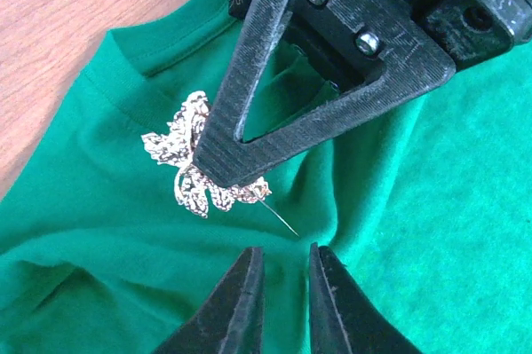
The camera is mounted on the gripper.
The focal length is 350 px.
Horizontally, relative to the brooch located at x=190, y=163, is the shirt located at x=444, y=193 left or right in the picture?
right
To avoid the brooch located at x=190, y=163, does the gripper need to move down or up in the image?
down
